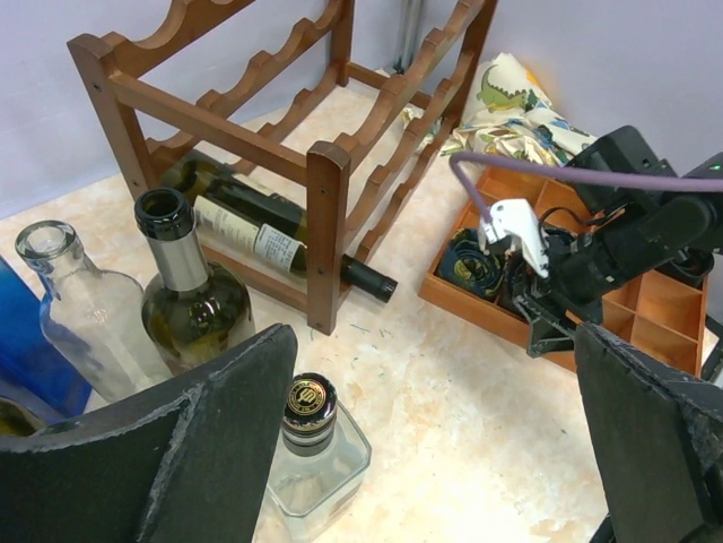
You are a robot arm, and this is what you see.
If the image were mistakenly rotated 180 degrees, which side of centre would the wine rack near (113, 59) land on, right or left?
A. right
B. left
A
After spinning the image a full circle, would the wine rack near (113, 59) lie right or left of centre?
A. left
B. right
A
